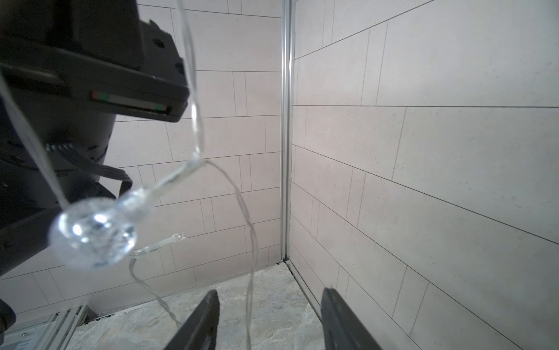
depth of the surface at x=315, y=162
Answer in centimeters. About 55.6 cm from the camera.
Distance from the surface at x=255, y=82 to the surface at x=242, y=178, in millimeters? Somewhere around 302 mm.
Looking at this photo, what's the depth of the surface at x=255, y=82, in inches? It's roughly 24.4 in from the lens.
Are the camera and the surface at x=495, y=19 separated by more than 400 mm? no
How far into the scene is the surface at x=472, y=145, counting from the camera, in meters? Close to 0.235 m.
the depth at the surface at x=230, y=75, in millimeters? I'd estimate 591 mm.
